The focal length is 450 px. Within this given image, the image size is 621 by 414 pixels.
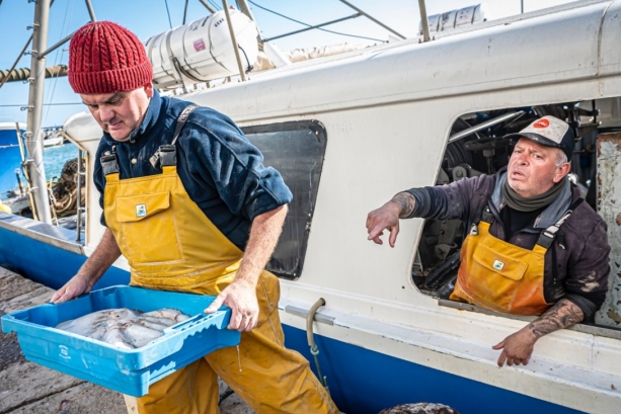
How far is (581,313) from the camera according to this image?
172 cm

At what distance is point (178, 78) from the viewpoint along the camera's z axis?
3468mm

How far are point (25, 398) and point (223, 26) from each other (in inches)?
113

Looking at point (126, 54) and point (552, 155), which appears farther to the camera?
point (552, 155)

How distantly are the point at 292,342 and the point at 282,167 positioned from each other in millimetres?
1011

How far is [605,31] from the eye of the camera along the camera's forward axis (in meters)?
1.54

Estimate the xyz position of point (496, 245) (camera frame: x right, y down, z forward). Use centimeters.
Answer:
(79, 16, 196)

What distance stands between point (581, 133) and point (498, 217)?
168 centimetres

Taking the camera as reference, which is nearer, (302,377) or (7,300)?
(302,377)

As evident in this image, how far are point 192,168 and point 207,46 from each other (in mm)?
1868

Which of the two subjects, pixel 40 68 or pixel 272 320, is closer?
pixel 272 320

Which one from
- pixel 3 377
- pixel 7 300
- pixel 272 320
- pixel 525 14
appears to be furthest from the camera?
pixel 7 300

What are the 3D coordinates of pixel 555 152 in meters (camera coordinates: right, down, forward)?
(1.01, -0.22, 1.92)

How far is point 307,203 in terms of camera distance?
2.46 meters

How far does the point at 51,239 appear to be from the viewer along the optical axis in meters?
4.76

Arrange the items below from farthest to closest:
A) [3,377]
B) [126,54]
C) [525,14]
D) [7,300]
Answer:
[7,300] → [3,377] → [525,14] → [126,54]

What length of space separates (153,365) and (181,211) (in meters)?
0.56

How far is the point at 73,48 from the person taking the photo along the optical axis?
5.17ft

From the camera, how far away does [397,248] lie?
2.12 meters

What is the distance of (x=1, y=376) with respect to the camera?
3322mm

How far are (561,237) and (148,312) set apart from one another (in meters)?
1.68

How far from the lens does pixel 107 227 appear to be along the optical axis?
6.55 feet

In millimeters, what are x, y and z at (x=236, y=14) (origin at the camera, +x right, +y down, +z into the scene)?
(-534, -1383, 3294)
